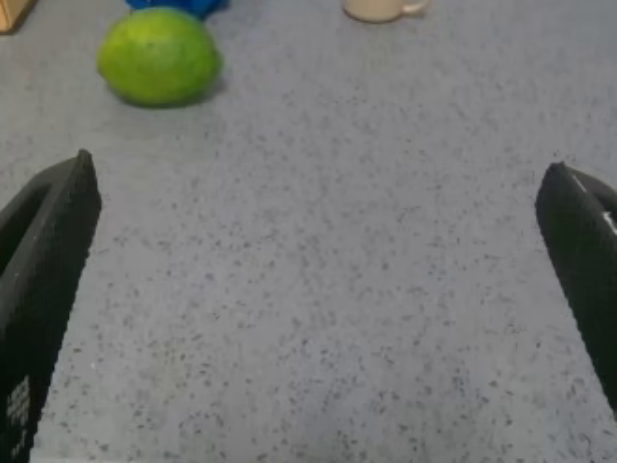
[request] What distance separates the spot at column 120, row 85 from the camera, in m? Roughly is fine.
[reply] 0.41 m
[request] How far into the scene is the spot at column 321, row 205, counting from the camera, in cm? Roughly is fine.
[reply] 37 cm
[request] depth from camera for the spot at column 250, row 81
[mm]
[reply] 455 mm
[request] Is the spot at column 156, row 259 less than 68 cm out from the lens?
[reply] Yes
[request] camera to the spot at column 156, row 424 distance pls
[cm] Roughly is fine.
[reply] 27 cm
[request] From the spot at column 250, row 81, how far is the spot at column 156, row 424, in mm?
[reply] 273 mm
